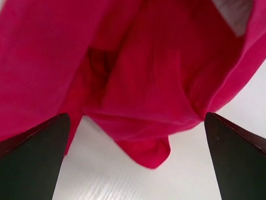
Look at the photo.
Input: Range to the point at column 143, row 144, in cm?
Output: 30.3 cm.
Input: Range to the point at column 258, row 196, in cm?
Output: 8.6 cm.
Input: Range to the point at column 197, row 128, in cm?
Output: 35.0 cm.
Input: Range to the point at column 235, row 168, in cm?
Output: 10.7 cm.
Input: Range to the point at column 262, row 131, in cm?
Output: 39.0 cm.
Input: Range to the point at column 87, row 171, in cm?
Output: 28.8 cm.
